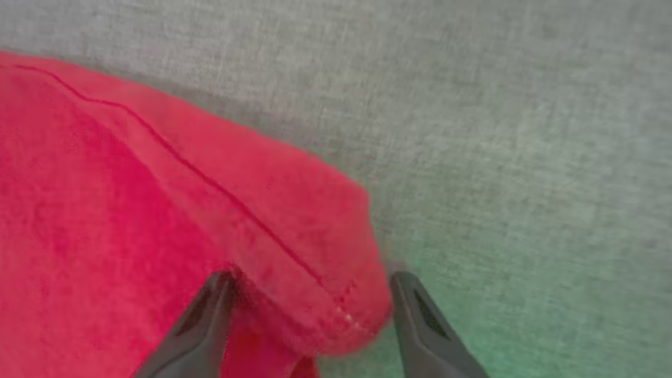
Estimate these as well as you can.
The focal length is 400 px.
Along the camera's viewing axis, the surface at (153, 262) is 11 cm out.
Taking depth into account, the surface at (153, 262) and the surface at (311, 21) are 8 cm apart.
Measured point to point, the surface at (47, 191) and the surface at (488, 154) are 13 cm apart.
The 3D distance between the surface at (603, 122) and the surface at (121, 262) comes to 13 cm.
From the look of it, the surface at (121, 262) is 11 cm from the camera.
From where the picture was taken, the surface at (47, 191) is about 12 cm away.
